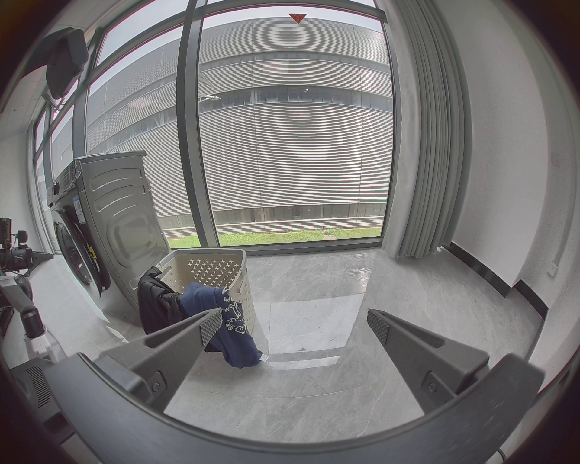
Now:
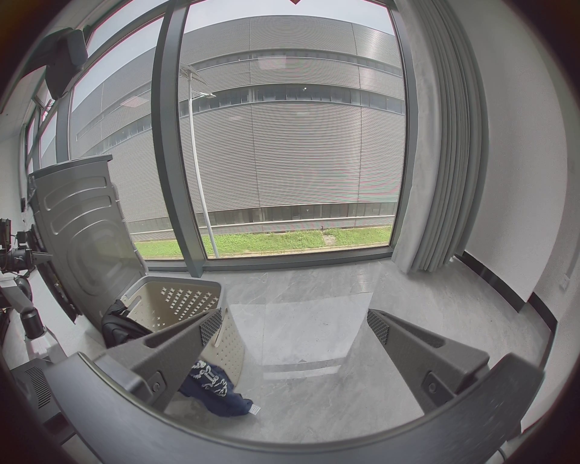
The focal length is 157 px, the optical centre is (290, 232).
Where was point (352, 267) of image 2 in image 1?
[346, 253]
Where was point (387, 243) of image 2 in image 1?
[379, 234]
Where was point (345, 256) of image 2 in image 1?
[340, 243]
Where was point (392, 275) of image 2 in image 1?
[382, 260]
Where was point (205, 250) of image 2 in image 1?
[218, 241]
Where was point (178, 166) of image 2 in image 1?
[198, 164]
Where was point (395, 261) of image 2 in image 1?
[385, 248]
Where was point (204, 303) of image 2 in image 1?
[226, 270]
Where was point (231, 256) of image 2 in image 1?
[241, 244]
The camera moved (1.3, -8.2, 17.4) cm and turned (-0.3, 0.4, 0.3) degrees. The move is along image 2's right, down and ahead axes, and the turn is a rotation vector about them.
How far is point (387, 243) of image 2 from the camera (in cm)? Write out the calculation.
Same point in image 1: (379, 234)
Lens distortion: too large to triangulate
Depth ≈ 115.3 cm
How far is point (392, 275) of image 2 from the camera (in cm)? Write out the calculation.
Same point in image 1: (382, 260)
Lens distortion: too large to triangulate
Depth ≈ 90.6 cm
